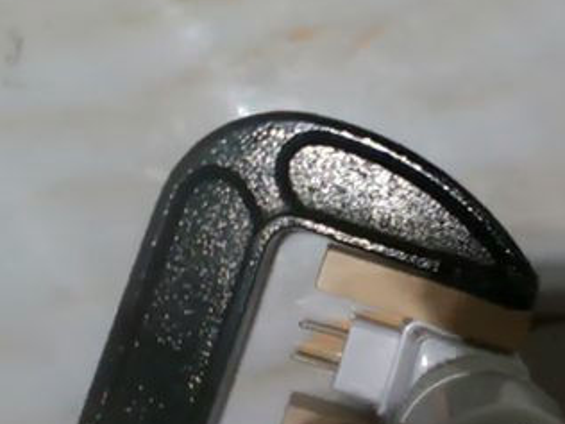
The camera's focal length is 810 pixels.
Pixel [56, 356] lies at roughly 12.3 inches from the camera.
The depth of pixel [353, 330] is 11.3 inches.
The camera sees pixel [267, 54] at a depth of 12.1 inches.
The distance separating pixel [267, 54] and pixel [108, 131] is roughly 2.6 inches.
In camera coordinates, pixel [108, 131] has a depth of 12.3 inches.
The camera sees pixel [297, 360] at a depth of 12.0 inches.
